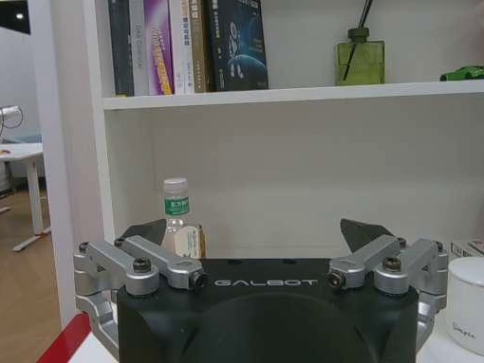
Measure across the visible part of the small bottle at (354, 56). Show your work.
Real size ~ 9.1 cm
Opposite edges: (337, 56), (383, 56)
Size in pixels = 383 - 337 = 46 px
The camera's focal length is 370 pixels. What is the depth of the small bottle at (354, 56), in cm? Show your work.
Depth = focal length * real size / size in pixels = 370 * 9.1 / 46 = 73.2 cm
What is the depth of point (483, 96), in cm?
76.8
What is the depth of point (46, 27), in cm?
82.7
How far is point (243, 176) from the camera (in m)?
0.83
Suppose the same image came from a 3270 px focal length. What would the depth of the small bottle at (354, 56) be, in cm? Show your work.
Depth = focal length * real size / size in pixels = 3270 * 9.1 / 46 = 646.9 cm
